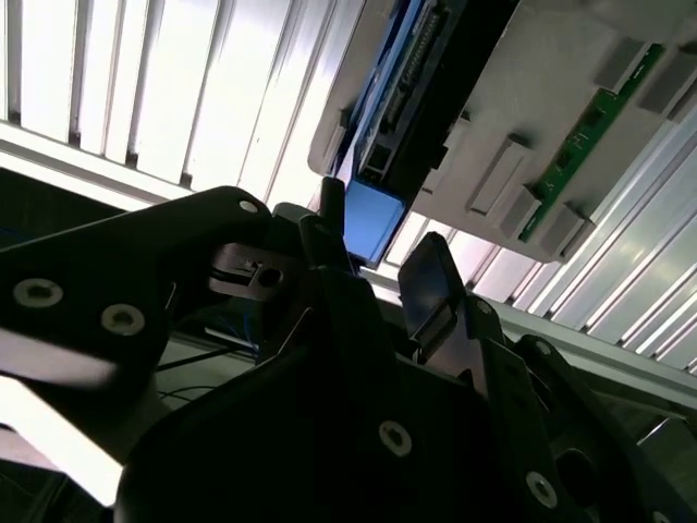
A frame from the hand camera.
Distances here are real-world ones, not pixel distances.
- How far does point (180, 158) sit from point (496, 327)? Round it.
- About 26 centimeters.
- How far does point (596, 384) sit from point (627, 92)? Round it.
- About 141 centimeters.
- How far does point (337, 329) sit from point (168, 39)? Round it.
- About 26 centimeters.
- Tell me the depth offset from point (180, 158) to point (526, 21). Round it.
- About -6 centimeters.
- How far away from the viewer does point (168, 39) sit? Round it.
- About 27 centimeters.
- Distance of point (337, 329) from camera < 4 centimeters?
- No.
